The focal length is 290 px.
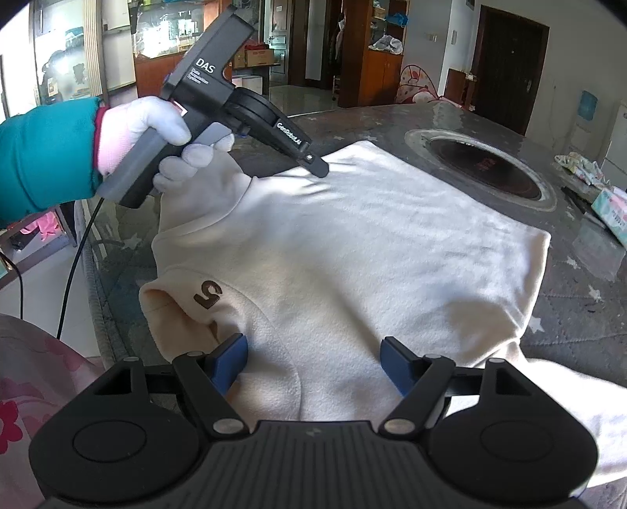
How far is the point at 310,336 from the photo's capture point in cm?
17.0

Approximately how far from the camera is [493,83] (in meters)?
3.014

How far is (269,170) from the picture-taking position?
334 mm

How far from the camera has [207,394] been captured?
0.221 feet

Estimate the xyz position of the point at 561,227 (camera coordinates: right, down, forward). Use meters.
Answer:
(0.370, -0.065, 0.313)

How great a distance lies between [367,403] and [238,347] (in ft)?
0.239

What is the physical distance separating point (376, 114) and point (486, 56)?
4329 mm

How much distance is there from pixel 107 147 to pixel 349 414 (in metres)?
0.270

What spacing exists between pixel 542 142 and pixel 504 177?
418.4 centimetres

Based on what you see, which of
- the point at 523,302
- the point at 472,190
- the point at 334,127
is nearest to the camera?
the point at 523,302

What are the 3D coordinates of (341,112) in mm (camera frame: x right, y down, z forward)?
(63, -347, 572)

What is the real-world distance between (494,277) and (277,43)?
5.308 m

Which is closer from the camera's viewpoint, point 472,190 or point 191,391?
point 191,391

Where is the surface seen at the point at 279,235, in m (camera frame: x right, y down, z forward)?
(-0.028, -0.029, 0.235)

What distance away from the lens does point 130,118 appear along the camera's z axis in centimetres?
18.1

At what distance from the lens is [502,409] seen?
0.173 feet

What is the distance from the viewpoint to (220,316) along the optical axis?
15.8 centimetres

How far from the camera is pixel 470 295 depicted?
200 millimetres

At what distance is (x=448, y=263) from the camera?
22.6 cm

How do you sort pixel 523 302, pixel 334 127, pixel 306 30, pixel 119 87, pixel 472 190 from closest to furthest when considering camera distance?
1. pixel 523 302
2. pixel 472 190
3. pixel 334 127
4. pixel 119 87
5. pixel 306 30

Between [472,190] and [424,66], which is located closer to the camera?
[472,190]

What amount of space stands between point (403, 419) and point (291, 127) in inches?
8.96
